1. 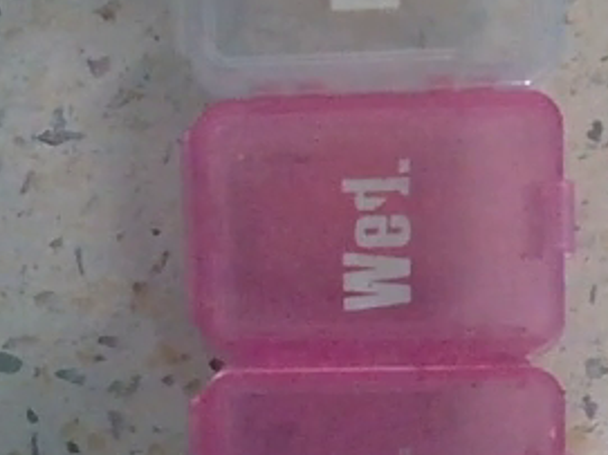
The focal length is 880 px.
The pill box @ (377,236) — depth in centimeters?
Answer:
~9.6cm.
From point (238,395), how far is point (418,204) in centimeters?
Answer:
~2.9cm.
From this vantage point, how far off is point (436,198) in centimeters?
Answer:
~9.6cm.
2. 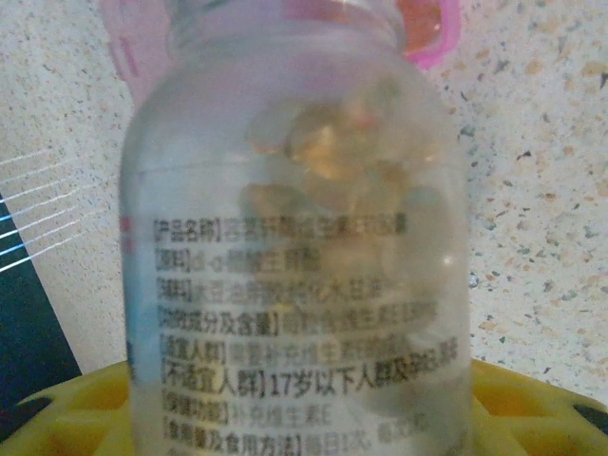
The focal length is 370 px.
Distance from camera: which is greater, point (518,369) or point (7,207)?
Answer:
Point (7,207).
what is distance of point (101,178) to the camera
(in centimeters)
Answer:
~22.9cm.
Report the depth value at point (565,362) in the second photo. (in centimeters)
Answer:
~11.1cm.
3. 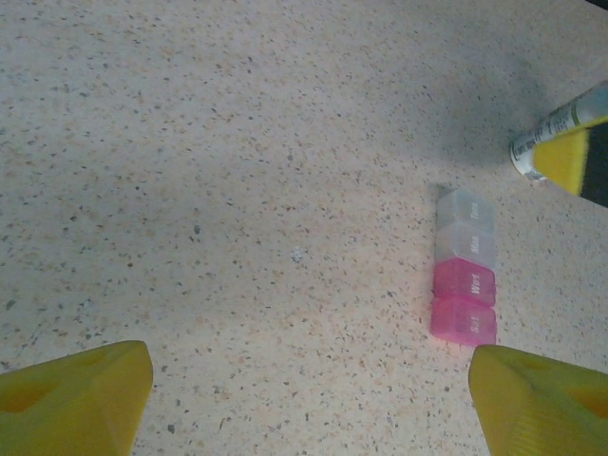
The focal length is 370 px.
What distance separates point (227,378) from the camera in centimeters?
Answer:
~19.9cm.
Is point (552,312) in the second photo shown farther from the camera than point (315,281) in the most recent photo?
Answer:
No.
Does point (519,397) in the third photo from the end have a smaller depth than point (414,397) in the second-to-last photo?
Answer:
No.
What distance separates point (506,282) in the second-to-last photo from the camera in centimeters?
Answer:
~11.1cm.
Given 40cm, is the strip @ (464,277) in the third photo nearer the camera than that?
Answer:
Yes.
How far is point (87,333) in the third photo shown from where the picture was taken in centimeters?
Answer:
~18.1cm.
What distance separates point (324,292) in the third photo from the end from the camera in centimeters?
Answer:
~9.6cm.
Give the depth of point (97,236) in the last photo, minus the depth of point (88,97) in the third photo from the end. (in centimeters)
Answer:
8.2cm.
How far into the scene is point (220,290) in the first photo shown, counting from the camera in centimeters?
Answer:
~9.7cm.
